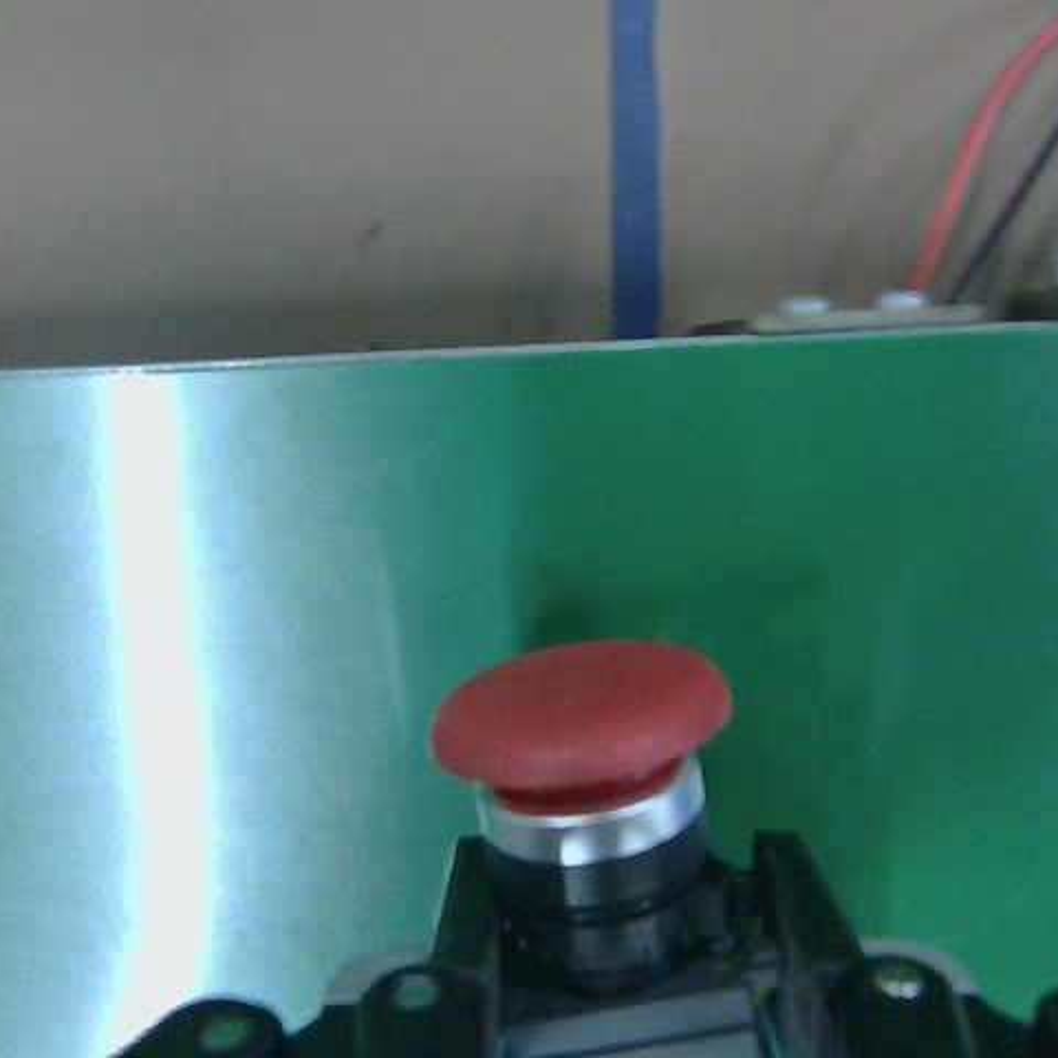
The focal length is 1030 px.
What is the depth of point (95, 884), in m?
0.171
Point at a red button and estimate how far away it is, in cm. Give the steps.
Location: (574, 728)
Opposite edges: (432, 738), (727, 717)
Span in pixels = √((727 − 432)² + (738 − 717)²) = 296 px
True span ≈ 4.0 cm
Distance from the camera = focal length × true span ÷ span in pixels = 1030 × 4.0 ÷ 296 = 13.9 cm
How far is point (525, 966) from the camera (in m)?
0.136
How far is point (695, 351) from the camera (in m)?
0.151
